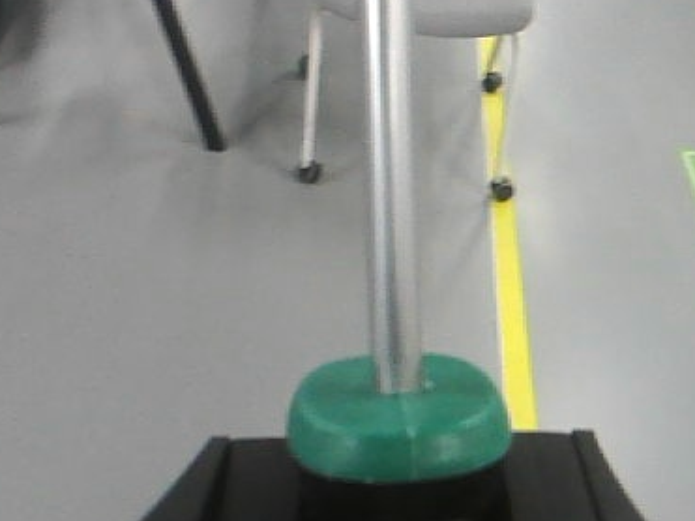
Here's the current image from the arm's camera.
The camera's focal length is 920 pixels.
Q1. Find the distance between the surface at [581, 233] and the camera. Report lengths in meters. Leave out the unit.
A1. 2.03

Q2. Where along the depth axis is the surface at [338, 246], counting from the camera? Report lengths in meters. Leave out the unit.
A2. 1.92

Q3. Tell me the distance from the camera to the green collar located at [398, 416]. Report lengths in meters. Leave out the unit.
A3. 0.10

